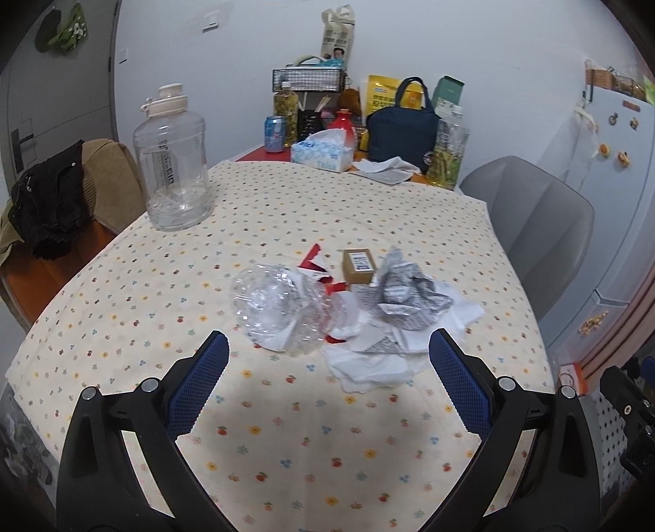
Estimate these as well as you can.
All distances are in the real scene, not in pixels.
How long would a straight line from the point at <227, 449> to the point at <183, 449> be?
Answer:
About 37 mm.
When you look at this picture and think about how far things are from the camera, which would you say is nearer, the point at <421, 152> or the point at <295, 402>?
Answer:
The point at <295, 402>, I think.
Relative to the point at <152, 149>, how far back does the point at <463, 217> sit?
Answer:
About 211 mm.
